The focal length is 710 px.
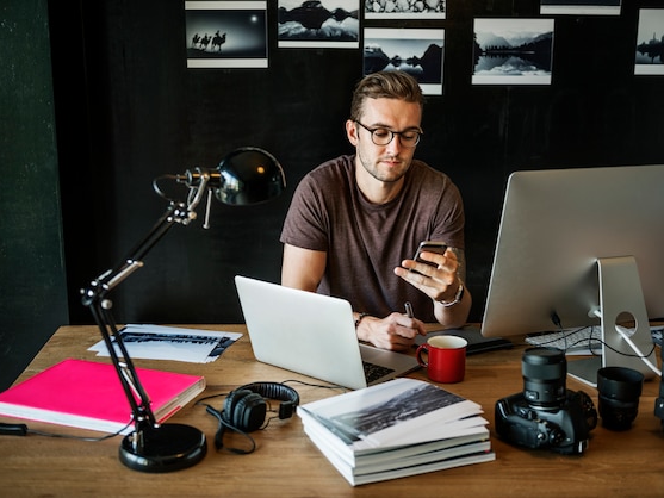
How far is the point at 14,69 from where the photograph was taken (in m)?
2.50

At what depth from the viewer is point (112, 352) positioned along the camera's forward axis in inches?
48.2

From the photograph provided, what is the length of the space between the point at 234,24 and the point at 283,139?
47cm

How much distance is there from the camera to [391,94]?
7.08ft

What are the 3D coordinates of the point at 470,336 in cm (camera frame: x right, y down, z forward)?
(36, 23, 186)

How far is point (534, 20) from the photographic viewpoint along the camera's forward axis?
8.93 feet

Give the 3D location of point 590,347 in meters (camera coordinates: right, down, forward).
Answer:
(0.66, 0.25, 1.81)

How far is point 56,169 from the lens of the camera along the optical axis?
2.58 meters

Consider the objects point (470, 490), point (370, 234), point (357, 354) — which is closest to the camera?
point (470, 490)

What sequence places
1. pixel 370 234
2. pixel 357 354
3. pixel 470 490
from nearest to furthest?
pixel 470 490, pixel 357 354, pixel 370 234

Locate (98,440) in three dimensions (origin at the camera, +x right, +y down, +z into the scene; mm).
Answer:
(-432, 353, 1307)

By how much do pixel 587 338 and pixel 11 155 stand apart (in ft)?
6.67

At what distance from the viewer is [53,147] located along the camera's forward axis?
8.39ft

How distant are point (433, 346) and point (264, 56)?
155 cm

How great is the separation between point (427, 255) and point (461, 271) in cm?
46

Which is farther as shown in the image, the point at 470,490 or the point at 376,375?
the point at 376,375

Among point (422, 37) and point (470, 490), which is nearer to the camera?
point (470, 490)

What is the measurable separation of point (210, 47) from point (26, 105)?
0.70m

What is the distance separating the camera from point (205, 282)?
2.87 meters

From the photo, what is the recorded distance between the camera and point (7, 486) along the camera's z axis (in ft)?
3.76

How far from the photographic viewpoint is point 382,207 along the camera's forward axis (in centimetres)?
229

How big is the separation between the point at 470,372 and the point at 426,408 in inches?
14.0
